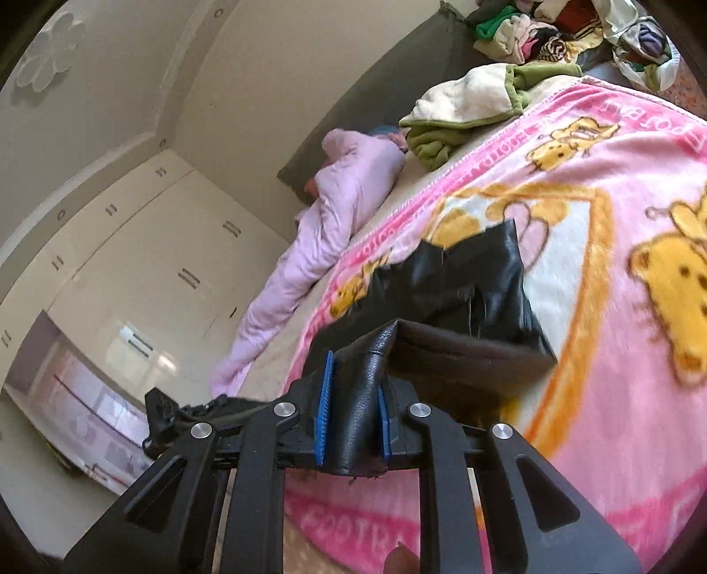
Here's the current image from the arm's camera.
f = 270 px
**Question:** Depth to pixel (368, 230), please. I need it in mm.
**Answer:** 1016

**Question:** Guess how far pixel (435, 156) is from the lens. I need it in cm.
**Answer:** 84.8

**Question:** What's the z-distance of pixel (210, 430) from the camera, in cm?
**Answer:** 6.3

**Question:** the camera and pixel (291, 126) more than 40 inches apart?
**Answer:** yep

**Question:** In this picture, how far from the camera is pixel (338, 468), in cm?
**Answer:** 6.7

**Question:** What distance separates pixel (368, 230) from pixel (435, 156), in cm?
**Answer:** 37.8

